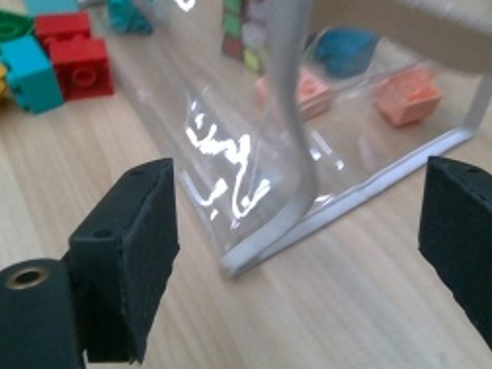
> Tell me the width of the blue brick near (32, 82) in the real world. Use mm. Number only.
25
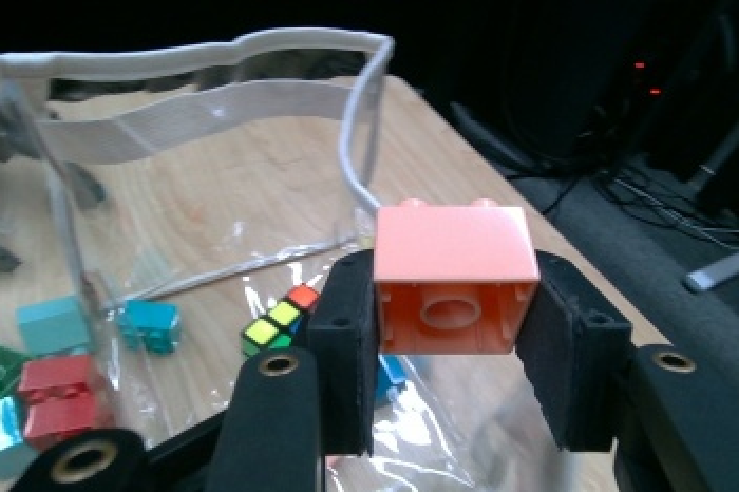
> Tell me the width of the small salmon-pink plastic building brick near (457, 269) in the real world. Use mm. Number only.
30
